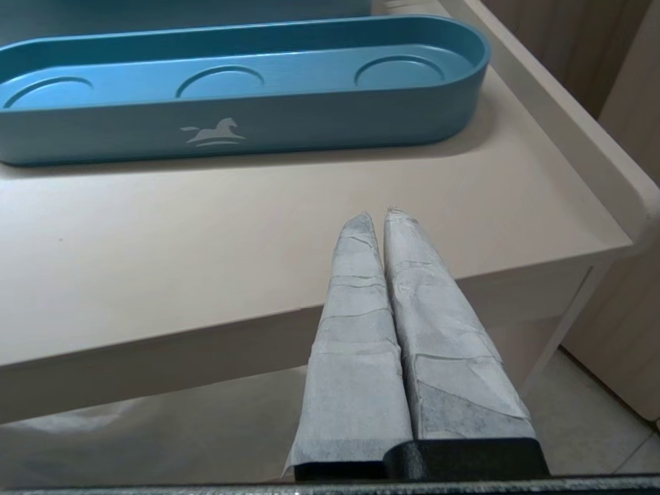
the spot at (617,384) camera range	0.89m.
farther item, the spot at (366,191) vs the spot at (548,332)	The spot at (548,332).
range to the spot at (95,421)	0.52m.
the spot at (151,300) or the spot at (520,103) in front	The spot at (151,300).
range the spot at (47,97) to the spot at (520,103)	0.36m.
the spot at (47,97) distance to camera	0.35m.
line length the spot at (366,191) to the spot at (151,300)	0.14m.
